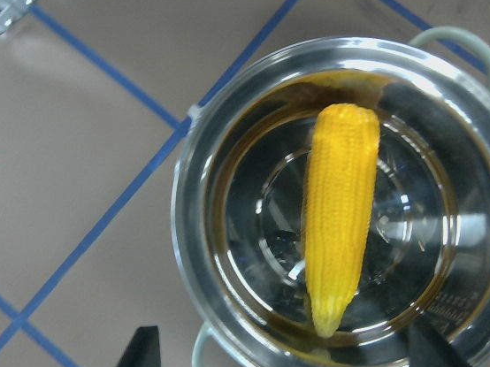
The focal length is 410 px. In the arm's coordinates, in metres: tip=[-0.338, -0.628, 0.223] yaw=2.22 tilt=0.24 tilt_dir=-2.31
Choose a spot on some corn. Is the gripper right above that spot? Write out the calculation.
Corn: at (341, 165)
Spot straight below the gripper: (274, 285)
Error right in the picture ≈ 0.049 m
Error up in the picture ≈ 0.090 m
Picture right, in the arm's axes = (cos(yaw), sin(yaw)) = (cos(2.22), sin(2.22)) = (-0.605, 0.797)
Picture up, in the arm's axes = (-sin(yaw), cos(yaw)) = (-0.797, -0.605)
Move = error right · picture right + error up · picture up = 0.049 · (-0.605, 0.797) + 0.090 · (-0.797, -0.605) = (-0.101, -0.015) m
New position = tip + move = (-0.338, -0.628) + (-0.101, -0.015) = (-0.439, -0.643) m
Distance to move = √((-0.101)² + (-0.015)²) = 0.102 m
Lined up (within 0.02 m)? 0.102 ≥ 0.02, so no
